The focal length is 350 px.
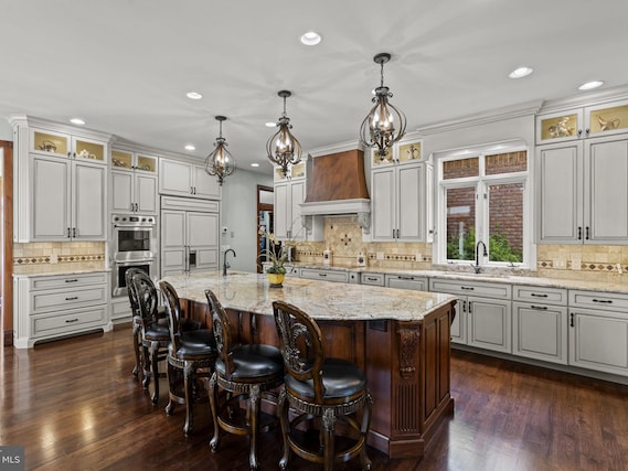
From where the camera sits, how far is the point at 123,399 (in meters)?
2.92

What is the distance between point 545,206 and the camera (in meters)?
3.94

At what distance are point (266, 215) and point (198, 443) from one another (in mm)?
6296

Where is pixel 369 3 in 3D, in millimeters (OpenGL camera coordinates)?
(347, 1474, -2220)

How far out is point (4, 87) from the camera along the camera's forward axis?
3362mm

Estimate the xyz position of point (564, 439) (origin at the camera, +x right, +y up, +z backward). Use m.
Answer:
(1.72, -1.41, -2.45)

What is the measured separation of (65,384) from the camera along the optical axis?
10.5 feet

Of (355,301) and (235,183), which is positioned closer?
(355,301)

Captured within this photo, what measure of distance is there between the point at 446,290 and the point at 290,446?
2.88 meters

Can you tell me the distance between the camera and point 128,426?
252cm

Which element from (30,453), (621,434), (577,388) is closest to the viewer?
(30,453)

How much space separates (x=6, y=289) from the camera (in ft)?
14.4

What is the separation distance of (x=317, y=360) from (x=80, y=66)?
318cm

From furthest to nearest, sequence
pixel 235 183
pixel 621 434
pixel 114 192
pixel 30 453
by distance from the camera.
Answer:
pixel 235 183 → pixel 114 192 → pixel 621 434 → pixel 30 453

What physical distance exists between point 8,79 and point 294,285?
11.0 ft

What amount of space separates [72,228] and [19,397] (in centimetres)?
245

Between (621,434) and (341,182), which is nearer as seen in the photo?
(621,434)

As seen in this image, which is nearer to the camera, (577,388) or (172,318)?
(172,318)

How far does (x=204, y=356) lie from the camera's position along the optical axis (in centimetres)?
245

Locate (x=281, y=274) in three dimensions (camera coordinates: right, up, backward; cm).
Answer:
(-30, -36, -322)

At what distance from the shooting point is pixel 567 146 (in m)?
3.82

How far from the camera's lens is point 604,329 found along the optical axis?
3.40 meters

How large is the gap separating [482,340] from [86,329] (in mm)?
5185
